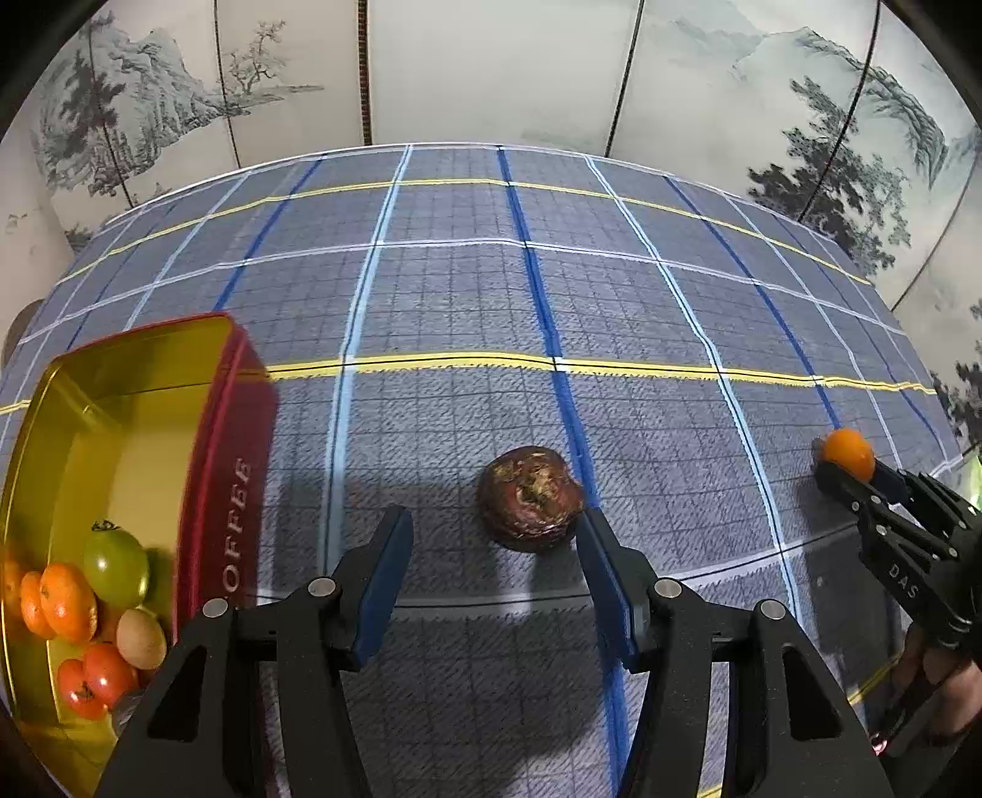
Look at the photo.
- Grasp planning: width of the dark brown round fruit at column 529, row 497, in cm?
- roughly 3.5 centimeters
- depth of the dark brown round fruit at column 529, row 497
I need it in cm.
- roughly 12.4 centimeters
